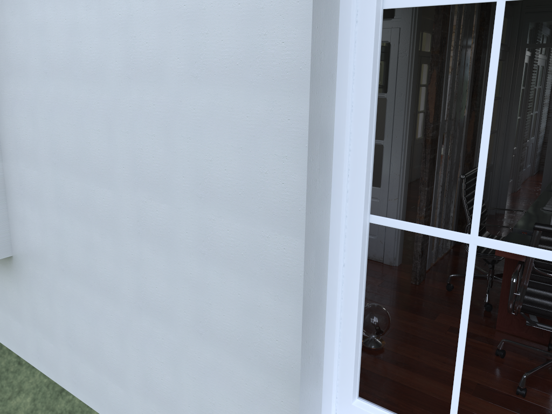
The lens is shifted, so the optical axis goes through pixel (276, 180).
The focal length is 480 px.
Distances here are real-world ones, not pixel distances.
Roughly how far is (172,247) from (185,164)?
14.5 inches

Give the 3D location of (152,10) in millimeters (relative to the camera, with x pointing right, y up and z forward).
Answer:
(-462, 637, 1792)

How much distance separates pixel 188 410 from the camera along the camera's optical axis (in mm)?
2079

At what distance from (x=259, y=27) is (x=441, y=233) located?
0.84 m

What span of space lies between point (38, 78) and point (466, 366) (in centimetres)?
297

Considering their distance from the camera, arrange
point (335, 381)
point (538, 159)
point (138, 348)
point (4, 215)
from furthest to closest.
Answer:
point (538, 159) > point (4, 215) > point (138, 348) > point (335, 381)

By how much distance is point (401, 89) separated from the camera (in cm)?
421

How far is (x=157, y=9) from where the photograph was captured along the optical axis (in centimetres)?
178

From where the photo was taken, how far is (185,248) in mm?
1908

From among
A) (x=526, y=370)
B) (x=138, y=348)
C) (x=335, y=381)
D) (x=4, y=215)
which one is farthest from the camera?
(x=526, y=370)

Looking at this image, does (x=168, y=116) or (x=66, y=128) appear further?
(x=66, y=128)

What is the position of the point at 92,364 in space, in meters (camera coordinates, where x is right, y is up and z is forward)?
(-0.96, -0.97, 2.51)

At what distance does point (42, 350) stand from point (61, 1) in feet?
6.52

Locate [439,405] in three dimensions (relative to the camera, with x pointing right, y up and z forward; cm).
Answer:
(91, -125, 265)

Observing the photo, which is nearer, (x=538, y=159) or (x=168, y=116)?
(x=168, y=116)

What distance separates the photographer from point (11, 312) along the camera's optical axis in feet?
9.87

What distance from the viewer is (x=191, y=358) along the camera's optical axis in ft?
6.58

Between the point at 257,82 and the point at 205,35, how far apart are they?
0.91ft

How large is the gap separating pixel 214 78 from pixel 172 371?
130 cm

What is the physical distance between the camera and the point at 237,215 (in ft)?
5.60

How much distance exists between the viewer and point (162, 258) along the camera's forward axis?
2008mm

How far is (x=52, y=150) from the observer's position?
94.0 inches
